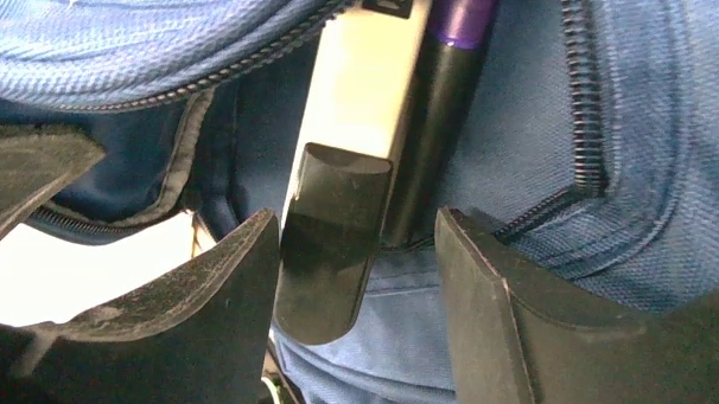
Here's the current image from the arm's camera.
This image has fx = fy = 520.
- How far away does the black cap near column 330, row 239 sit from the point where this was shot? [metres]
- approx. 0.132 metres
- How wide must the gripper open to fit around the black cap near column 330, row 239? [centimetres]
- approx. 2.5 centimetres
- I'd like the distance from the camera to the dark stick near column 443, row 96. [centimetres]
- approx. 13.3 centimetres
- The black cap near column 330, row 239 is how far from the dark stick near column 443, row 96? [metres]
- approx. 0.047 metres
